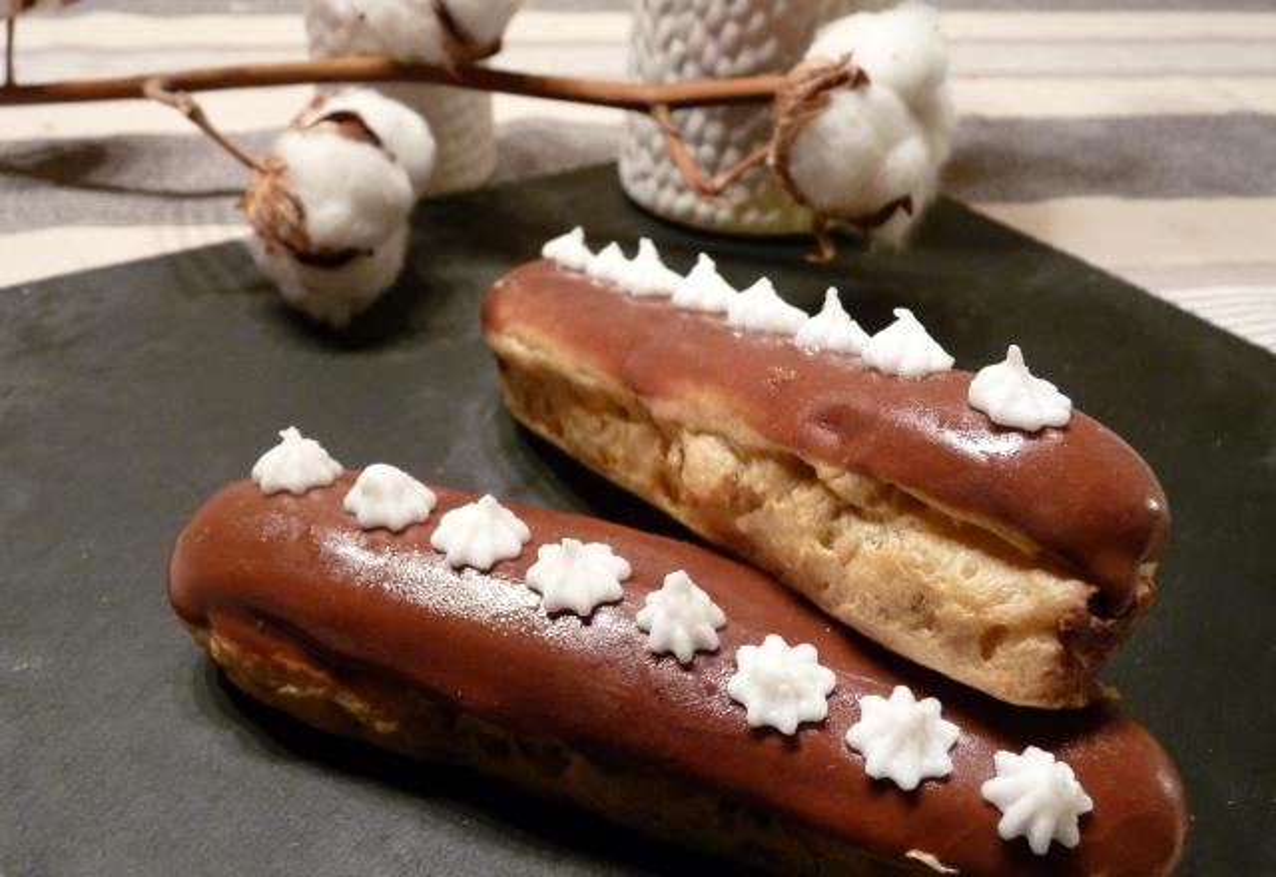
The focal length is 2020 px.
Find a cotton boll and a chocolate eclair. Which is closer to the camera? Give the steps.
Cotton boll: at (335, 280), depth ≈ 46.6 cm
Chocolate eclair: at (848, 481), depth ≈ 34.9 cm
Compare the depths: 34.9 < 46.6
Closer to the camera: chocolate eclair
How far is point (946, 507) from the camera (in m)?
0.335
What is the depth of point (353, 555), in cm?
35.4
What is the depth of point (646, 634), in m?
0.340
